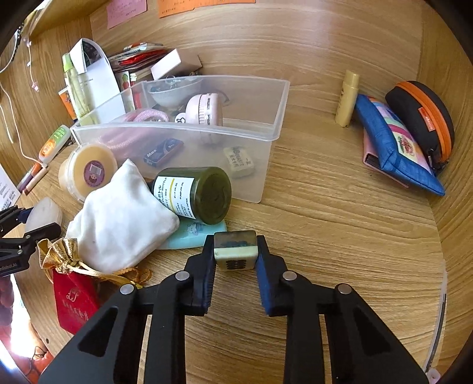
Operator: With the gripper fingers opening to 4 centimeters, is the small cream-and-grey square block @ <234, 251> too wide to fit between them?
Robot: nope
Operator: Is the dark green labelled bottle on the right-hand or left-hand side of the white drawstring cloth pouch in this picture?
Robot: right
Operator: Relative to the small cream-and-grey square block @ <234, 251>, is the white drawstring cloth pouch on the left or the right in the image?
Robot: left
